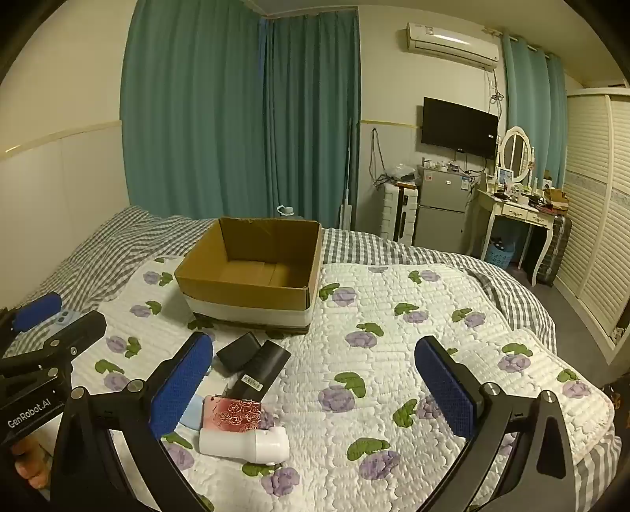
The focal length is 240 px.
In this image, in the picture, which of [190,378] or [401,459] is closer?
[190,378]

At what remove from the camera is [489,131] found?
1484 millimetres

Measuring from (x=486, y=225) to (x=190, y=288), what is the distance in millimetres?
2221

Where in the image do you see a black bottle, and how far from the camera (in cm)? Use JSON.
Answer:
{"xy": [262, 370], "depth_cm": 29.4}

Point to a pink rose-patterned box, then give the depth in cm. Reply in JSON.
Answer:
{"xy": [234, 413], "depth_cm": 24.0}

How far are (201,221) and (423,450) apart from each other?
83.3cm

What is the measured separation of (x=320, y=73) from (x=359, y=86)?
0.389 meters

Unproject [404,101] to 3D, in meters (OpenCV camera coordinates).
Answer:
(0.791, -1.436, 1.682)

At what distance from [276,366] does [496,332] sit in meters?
0.364

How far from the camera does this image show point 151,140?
943mm

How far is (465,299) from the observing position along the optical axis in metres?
0.415

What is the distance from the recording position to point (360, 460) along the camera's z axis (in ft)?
0.668

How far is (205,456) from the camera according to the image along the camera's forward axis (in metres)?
0.193

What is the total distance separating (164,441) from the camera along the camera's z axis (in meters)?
0.186

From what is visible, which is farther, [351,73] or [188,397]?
[351,73]

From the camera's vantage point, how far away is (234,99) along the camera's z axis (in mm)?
1517

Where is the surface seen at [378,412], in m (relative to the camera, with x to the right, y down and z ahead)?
(0.083, 0.192, 0.267)

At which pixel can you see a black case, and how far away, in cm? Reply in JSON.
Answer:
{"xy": [238, 351], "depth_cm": 32.8}

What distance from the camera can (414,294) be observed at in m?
0.452

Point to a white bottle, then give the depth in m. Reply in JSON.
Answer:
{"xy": [246, 444], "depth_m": 0.199}

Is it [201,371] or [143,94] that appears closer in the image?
[201,371]
